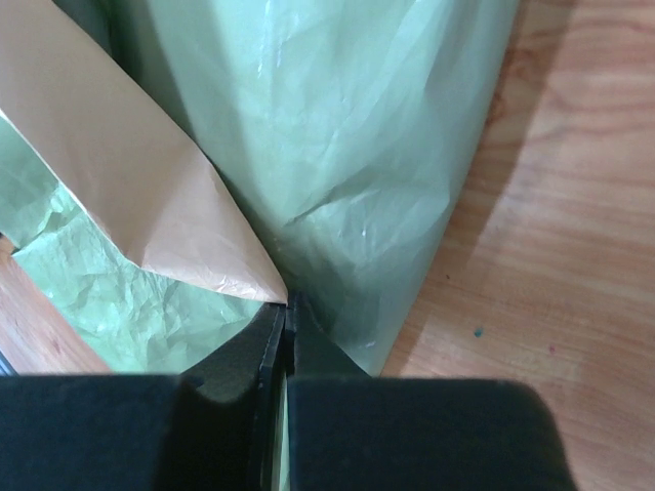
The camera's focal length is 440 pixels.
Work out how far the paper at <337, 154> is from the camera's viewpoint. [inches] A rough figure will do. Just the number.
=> 5
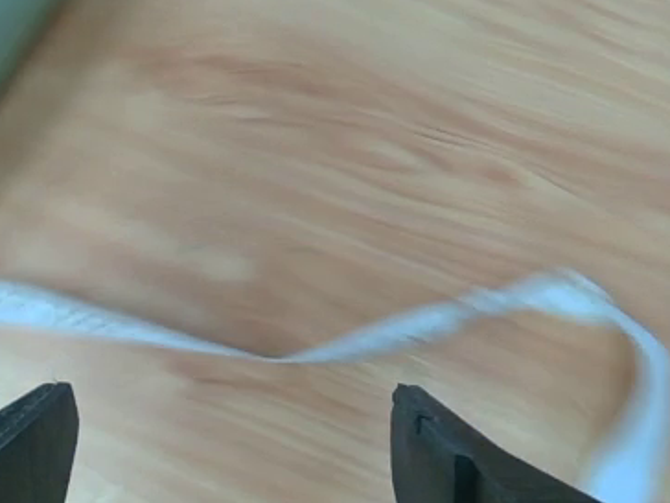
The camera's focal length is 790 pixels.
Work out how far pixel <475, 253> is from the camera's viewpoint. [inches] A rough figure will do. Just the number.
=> 13
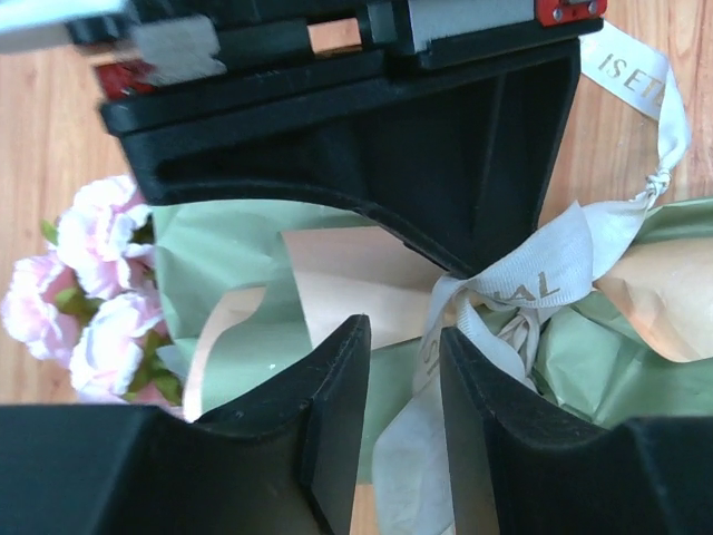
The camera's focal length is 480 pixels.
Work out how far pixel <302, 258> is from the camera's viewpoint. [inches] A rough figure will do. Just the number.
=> 7
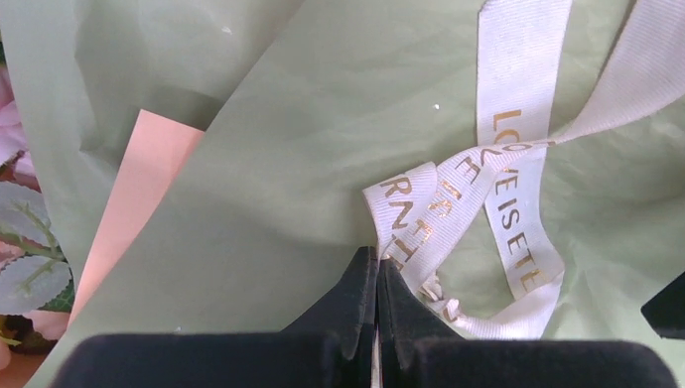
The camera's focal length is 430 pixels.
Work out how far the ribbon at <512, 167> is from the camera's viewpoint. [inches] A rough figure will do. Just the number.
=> 6
